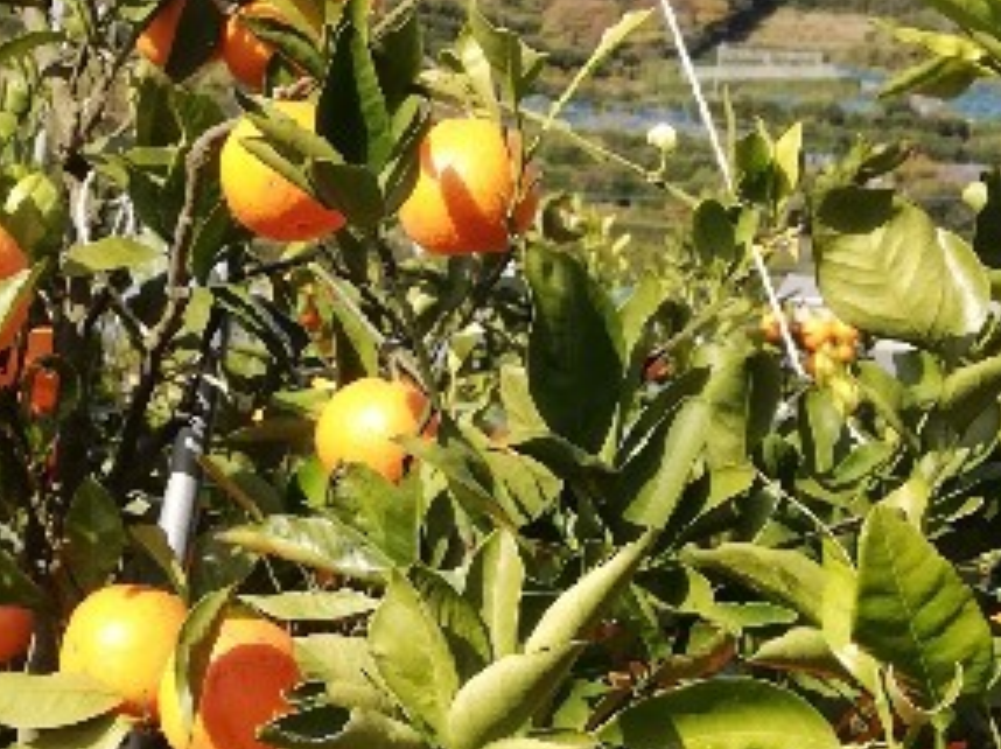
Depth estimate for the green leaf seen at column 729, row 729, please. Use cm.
74.1
